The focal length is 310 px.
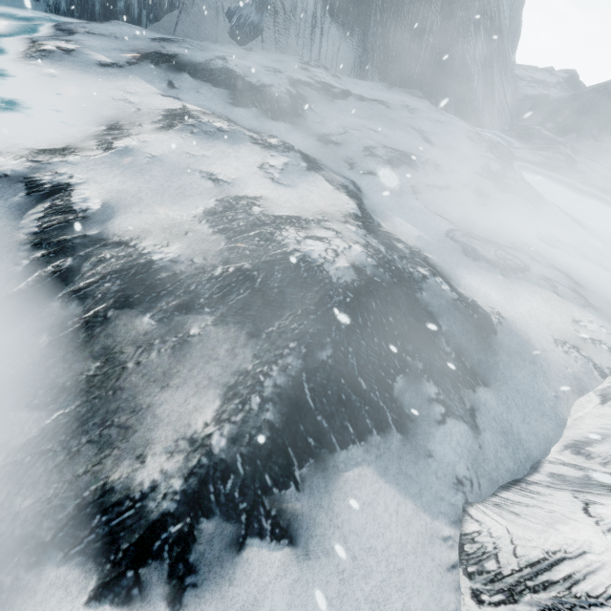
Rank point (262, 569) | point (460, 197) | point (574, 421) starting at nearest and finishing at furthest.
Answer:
point (262, 569)
point (574, 421)
point (460, 197)

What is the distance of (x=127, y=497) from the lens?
1.97m

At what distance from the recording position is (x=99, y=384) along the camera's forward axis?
242cm

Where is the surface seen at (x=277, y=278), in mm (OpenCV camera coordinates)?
(-275, -266, 2988)

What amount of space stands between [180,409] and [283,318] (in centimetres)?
110

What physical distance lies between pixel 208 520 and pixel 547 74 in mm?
59055

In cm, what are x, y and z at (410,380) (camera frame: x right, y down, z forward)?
(100, 71, 290)

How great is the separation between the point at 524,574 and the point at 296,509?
1.51 m

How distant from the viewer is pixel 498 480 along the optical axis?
265cm

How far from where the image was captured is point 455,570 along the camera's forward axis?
2.16 metres

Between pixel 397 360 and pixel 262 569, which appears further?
pixel 397 360

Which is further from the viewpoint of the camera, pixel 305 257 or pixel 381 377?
pixel 305 257

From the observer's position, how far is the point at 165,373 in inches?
97.5

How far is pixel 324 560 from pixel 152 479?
126 centimetres

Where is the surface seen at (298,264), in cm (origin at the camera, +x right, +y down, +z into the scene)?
(-7, -41, 306)

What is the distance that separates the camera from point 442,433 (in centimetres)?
274

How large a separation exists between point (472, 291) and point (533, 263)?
215 cm

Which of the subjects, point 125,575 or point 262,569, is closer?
point 125,575

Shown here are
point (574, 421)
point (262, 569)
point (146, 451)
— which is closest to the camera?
point (262, 569)

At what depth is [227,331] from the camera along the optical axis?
2695 millimetres

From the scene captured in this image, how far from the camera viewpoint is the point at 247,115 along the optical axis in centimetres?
766

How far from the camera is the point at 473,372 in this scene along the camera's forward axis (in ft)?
10.7

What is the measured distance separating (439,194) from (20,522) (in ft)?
27.8
